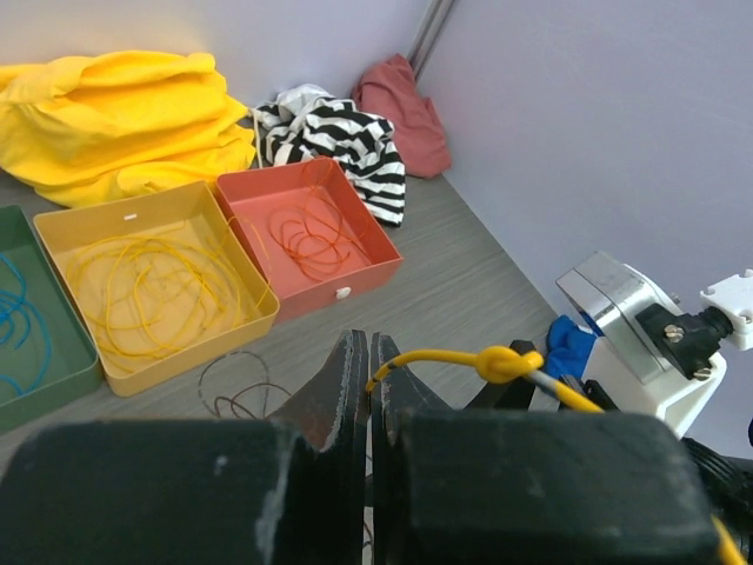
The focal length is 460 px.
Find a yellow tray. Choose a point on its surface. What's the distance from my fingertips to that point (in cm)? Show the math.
Where the fingertips would meet: pixel (367, 341), depth: about 14.9 cm
Yellow tray: pixel (184, 214), depth: about 58.8 cm
Forward = object depth - fingertip depth = 58.8 - 14.9 = 43.9 cm
Right of the fingertips: about -24.4 cm
Down from the fingertips: about -10.8 cm
Distance = sqrt(forward^2 + right^2 + down^2) = sqrt(43.9^2 + (-24.4)^2 + (-10.8)^2) = 51.4 cm
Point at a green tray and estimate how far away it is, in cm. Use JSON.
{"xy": [72, 377], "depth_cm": 40.4}
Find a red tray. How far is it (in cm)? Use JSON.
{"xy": [262, 197], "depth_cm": 66.0}
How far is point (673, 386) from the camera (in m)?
0.171
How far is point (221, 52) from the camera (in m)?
0.635
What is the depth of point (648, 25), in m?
0.573
